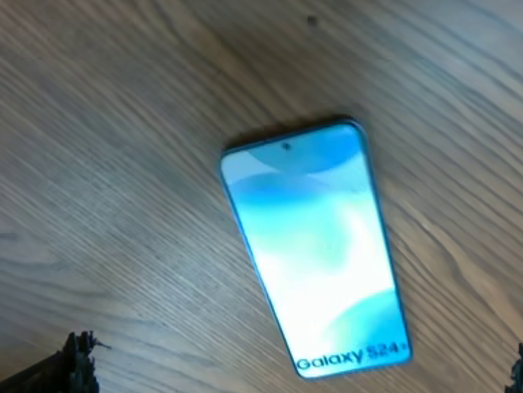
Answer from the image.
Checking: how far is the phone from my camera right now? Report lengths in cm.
22.3 centimeters
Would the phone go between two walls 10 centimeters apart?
Yes
